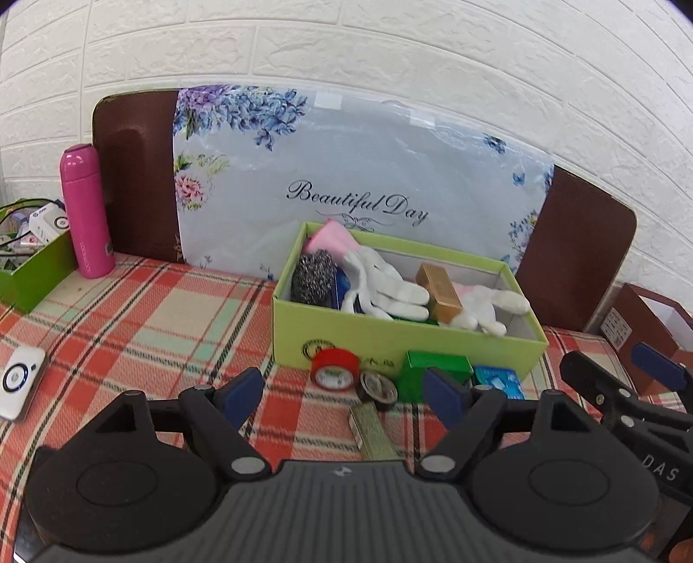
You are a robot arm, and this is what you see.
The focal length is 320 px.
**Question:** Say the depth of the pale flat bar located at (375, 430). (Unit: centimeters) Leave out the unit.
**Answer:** 25.3

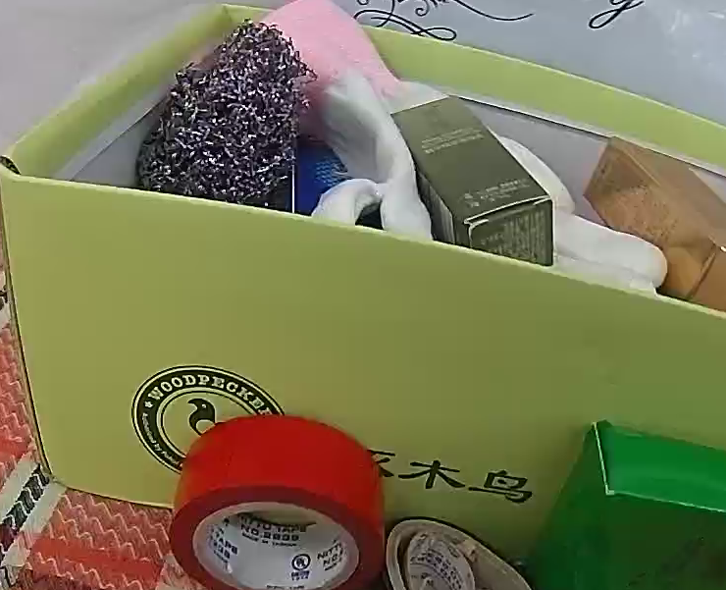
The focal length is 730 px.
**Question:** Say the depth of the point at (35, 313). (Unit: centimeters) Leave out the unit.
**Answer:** 14.1

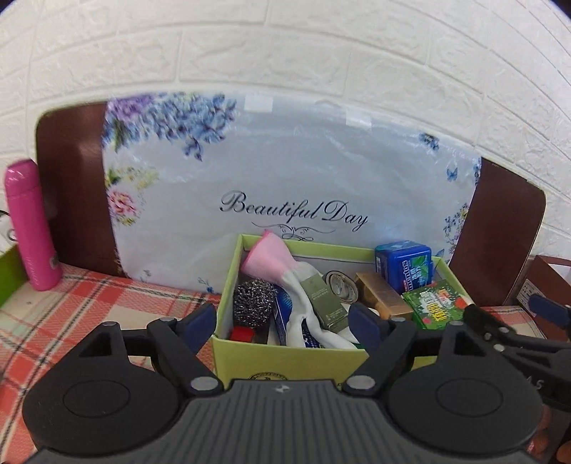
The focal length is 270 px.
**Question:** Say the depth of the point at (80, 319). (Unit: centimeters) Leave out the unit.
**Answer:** 25.1

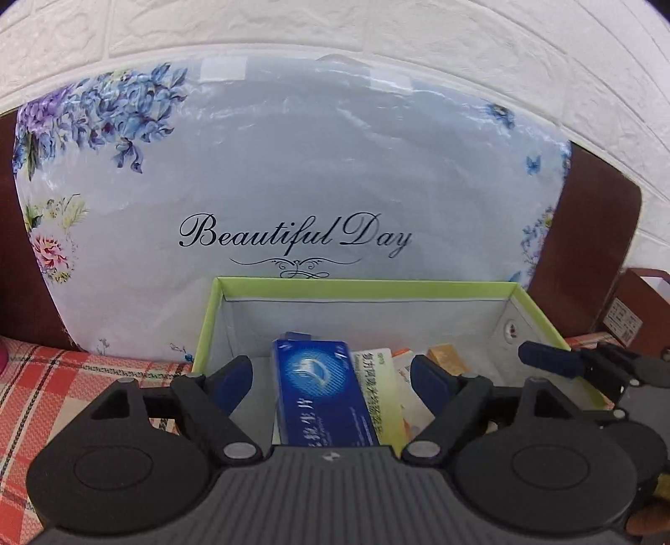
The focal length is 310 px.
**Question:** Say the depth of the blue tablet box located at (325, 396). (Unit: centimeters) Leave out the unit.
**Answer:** 18.6

